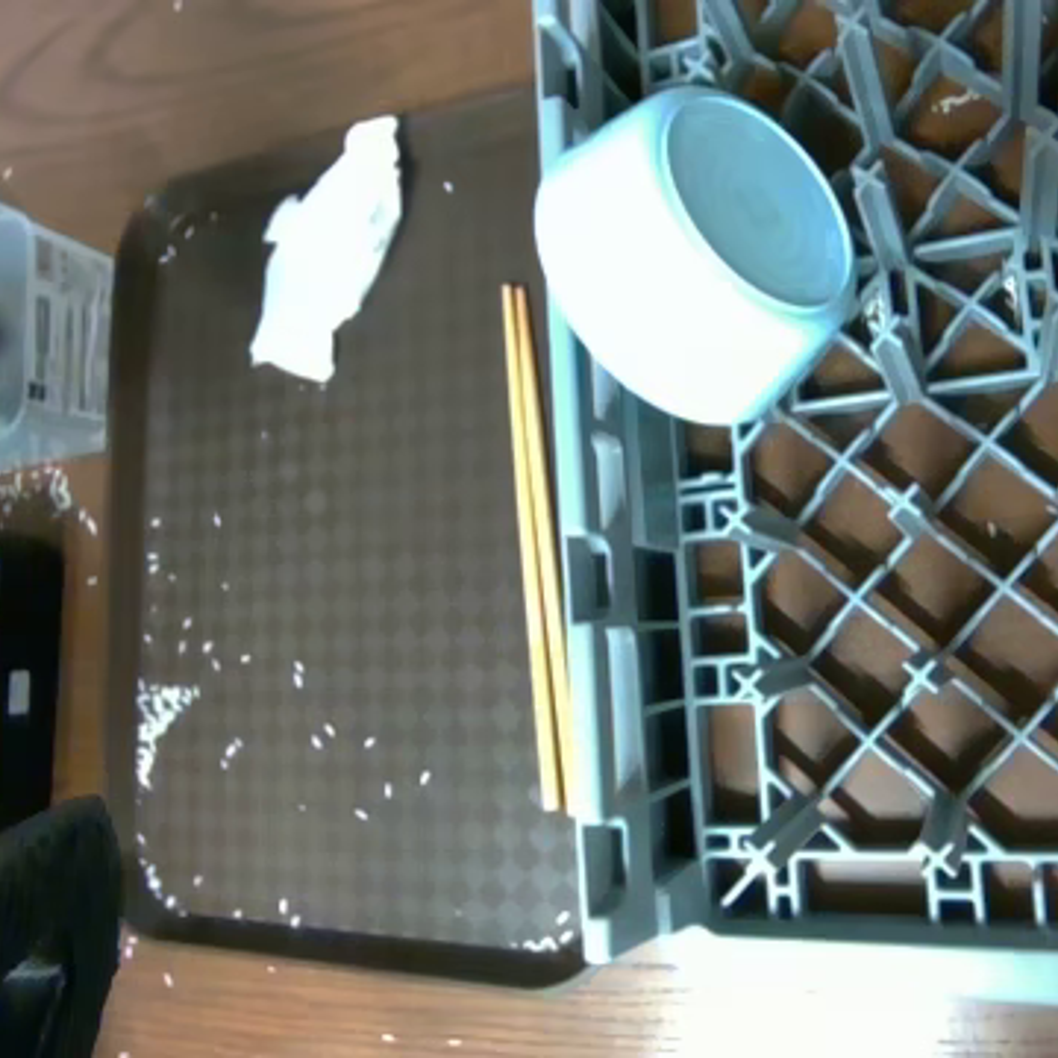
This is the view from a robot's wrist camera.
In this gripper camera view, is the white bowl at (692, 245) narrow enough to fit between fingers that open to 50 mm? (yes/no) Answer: No.
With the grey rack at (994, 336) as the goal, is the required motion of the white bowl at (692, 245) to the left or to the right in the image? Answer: Right.
